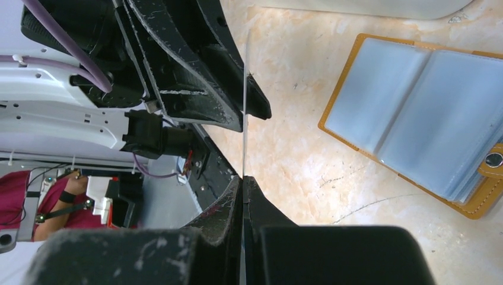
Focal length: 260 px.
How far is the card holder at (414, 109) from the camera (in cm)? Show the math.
Real span: about 9.8 cm
Edge pixels: (401, 176), (457, 50)
Span in pixels = sqrt((457 - 401)^2 + (176 - 50)^2) = 138 px
Depth = focal length * real span / span in pixels = 260 * 9.8 / 138 = 18.5 cm
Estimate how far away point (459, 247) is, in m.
0.176
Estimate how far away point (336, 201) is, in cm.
26.3
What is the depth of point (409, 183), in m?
0.207
